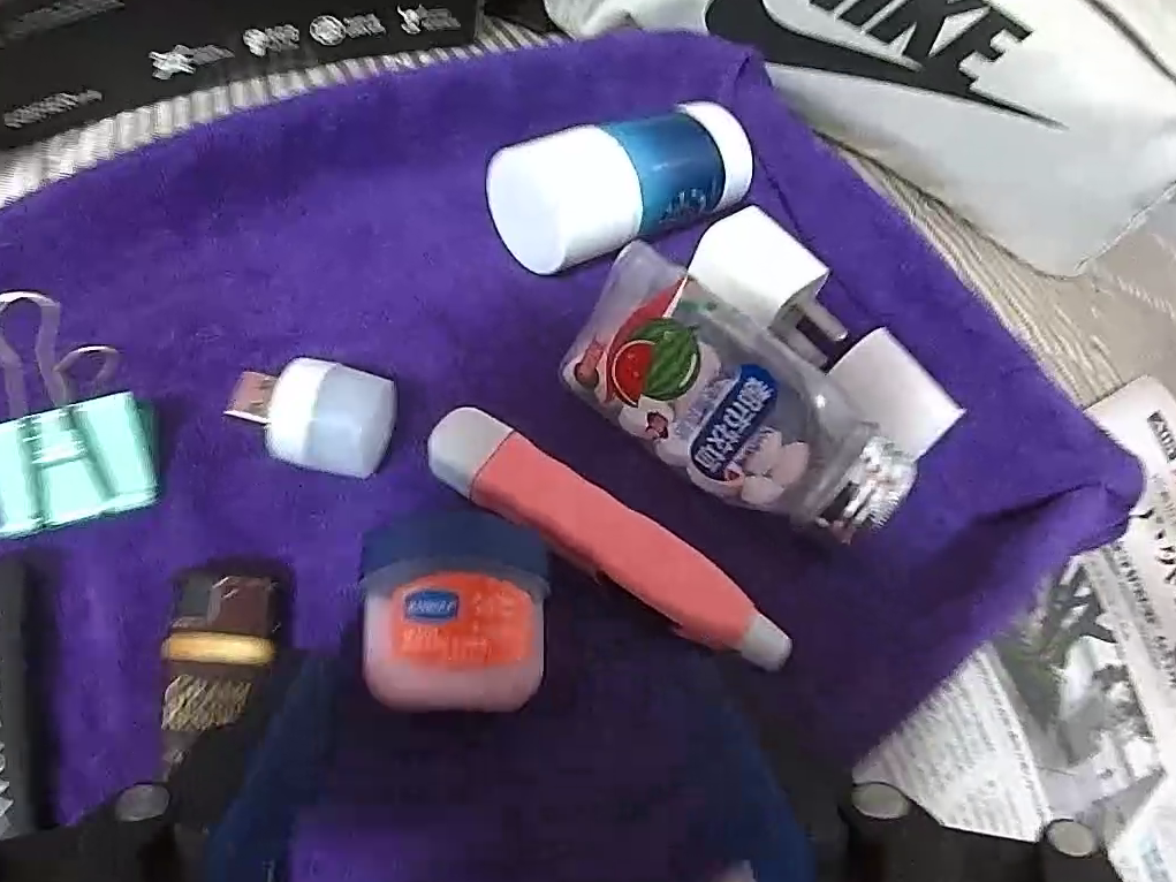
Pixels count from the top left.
> Compared with 7 centimetres, is the small pink lip balm jar narrower? Return JSON.
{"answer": true}
> Judging by the image, which way, down or up, should the purple towel near (465, 852) go to reach the small pink lip balm jar? Return JSON.
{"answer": "up"}
